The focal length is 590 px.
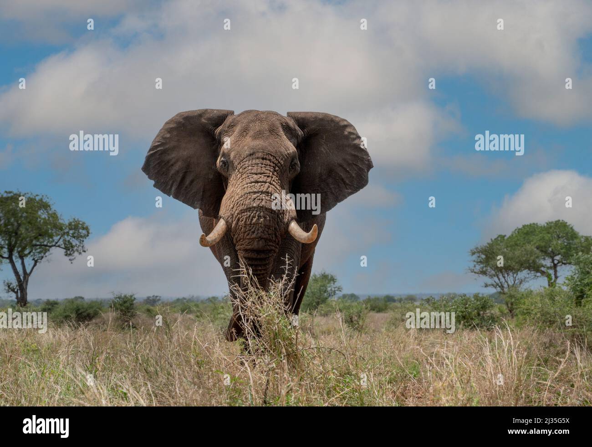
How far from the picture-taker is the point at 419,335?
13430 mm

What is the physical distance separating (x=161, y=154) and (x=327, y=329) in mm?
7774

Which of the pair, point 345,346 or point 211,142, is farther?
point 211,142

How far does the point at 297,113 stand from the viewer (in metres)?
11.1

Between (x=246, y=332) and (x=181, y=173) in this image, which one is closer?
(x=246, y=332)

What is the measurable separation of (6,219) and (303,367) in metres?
25.9

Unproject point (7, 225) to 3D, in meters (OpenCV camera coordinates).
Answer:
(-13.75, 0.09, 28.30)

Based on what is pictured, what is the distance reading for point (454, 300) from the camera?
18328mm

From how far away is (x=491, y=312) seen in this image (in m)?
18.4

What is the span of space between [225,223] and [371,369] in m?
3.24

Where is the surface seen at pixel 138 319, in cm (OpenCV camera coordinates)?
(-506, 309, 1908)

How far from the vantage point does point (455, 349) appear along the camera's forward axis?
299 inches

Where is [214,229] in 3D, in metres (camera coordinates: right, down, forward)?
(-1.23, 0.09, 9.02)

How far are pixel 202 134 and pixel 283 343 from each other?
5.55 meters

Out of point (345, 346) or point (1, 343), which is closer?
point (345, 346)

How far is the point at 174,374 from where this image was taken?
5965 mm

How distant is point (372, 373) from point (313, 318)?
1280mm

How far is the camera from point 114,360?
26.6 feet

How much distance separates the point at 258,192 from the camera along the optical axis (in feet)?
29.1

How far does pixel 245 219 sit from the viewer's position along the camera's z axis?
8.84 m
